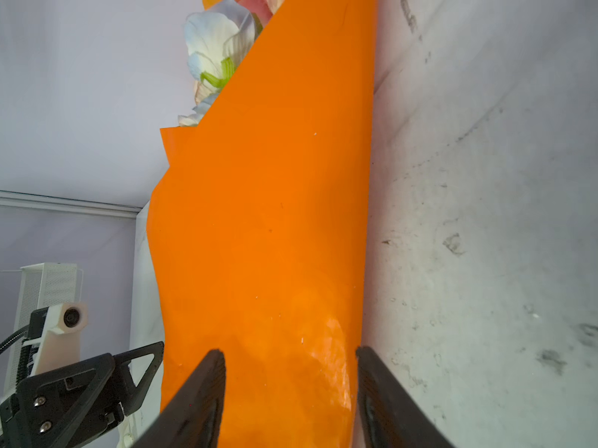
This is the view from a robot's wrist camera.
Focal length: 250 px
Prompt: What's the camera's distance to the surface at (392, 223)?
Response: About 16.3cm.

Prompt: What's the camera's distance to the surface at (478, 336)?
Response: About 12.8cm.

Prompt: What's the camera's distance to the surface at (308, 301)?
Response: About 16.2cm.

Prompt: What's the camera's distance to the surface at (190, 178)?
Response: About 24.0cm.

